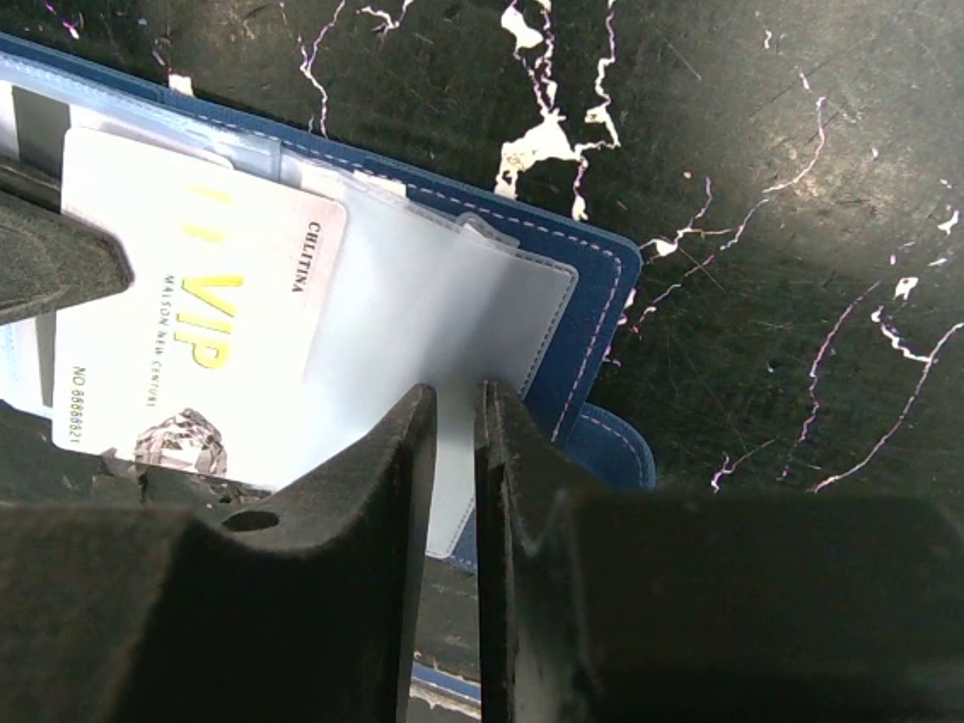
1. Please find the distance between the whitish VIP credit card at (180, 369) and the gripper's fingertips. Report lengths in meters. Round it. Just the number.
0.07
